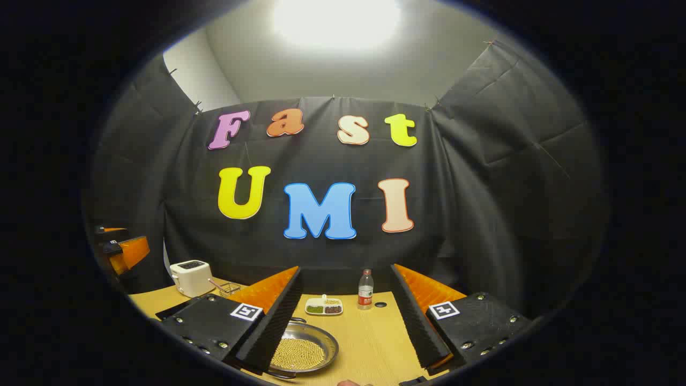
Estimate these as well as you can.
Depth of the small loop handle at 297,319 from the viewer? A rough figure will do.
I'd say 47 cm.
Depth of the surface at 294,236 from the viewer? A rough figure will do.
I'd say 80 cm.
Depth of the bottle at 365,289 from the viewer? A rough figure will do.
I'd say 60 cm.
Depth of the divided dish at 323,306 from the viewer? A rough figure will do.
I'd say 60 cm.
Depth of the surface at 393,207 from the viewer? A rough figure will do.
I'd say 84 cm.
Depth of the surface at 333,134 from the viewer? A rough figure will do.
I'd say 92 cm.
Work out how far the surface at 483,186 is from the camera's viewpoint. A rough figure will do.
I'd say 62 cm.
